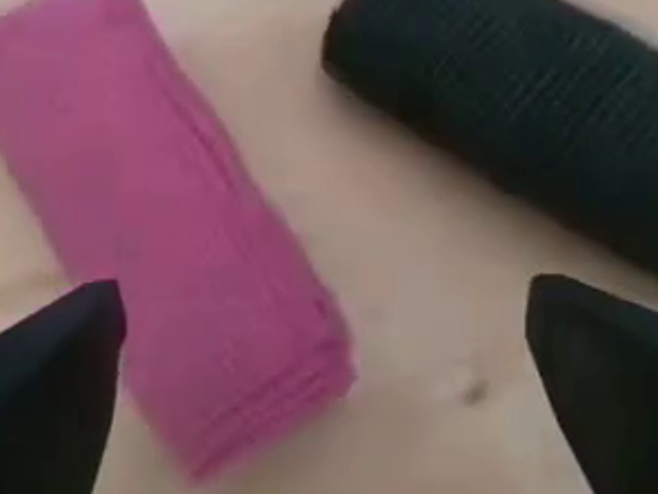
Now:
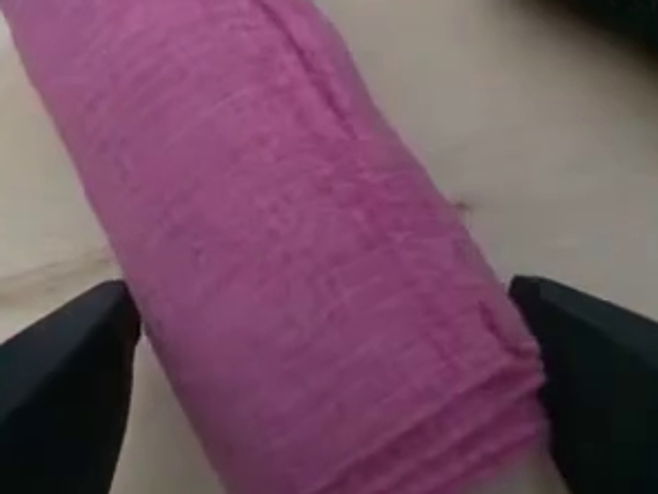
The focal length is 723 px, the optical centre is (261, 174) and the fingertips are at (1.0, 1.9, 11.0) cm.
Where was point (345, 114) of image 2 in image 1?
[232, 180]
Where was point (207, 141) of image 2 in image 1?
[138, 195]
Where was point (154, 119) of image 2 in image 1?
[99, 179]
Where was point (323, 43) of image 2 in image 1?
[217, 131]
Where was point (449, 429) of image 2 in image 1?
[297, 376]
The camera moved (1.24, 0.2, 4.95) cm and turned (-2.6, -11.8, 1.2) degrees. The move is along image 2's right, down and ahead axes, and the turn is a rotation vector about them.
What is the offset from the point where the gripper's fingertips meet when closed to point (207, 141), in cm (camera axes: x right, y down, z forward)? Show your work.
Match in image 1: (138, 195)
Lens distortion: small
Without the rotation = (138, 195) rotated by (2.6, 11.8, -1.2) degrees = (288, 163)
Shift in x = 288 - 207 = 81 px
Pixels from centre = 288 - 261 = 27 px
Depth = (focal length * move right - pixels from centre * move ahead) / shift = (723 * 1.24 - 27 * 4.95) / 81 = (896.52 - 133.65) / 81 = 762.87 / 81 = 9.4 cm
Right of the camera = (x - centre x) * depth / focal length = (207 - 261) * 9.4 / 723 = -0.7 cm
Down from the camera = (y - centre y) * depth / focal length = (141 - 174) * 9.4 / 723 = -0.4 cm
From the fingertips = (right, down, depth) - fingertips = (-0.7, -0.4, 9.4) - (1.0, 1.9, 11.0) = (-1.7, -2.3, -1.6) cm
Is that point where the fingertips would close? no
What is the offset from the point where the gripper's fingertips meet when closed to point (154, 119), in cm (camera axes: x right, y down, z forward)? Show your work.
Match in image 1: (99, 179)
Lens distortion: small
Without the rotation = (99, 179) rotated by (2.6, 11.8, -1.2) degrees = (250, 148)
Shift in x = 250 - 154 = 96 px
Pixels from centre = 250 - 261 = -11 px
Depth = (focal length * move right - pixels from centre * move ahead) / shift = (723 * 1.24 - (-11) * 4.95) / 96 = (896.52 - (-54.45)) / 96 = 950.97 / 96 = 9.9 cm
Right of the camera = (x - centre x) * depth / focal length = (154 - 261) * 9.9 / 723 = -1.5 cm
Down from the camera = (y - centre y) * depth / focal length = (119 - 174) * 9.9 / 723 = -0.8 cm
From the fingertips = (right, down, depth) - fingertips = (-1.5, -0.8, 9.9) - (1.0, 1.9, 11.0) = (-2.5, -2.7, -1.1) cm
Is that point where the fingertips would close? no
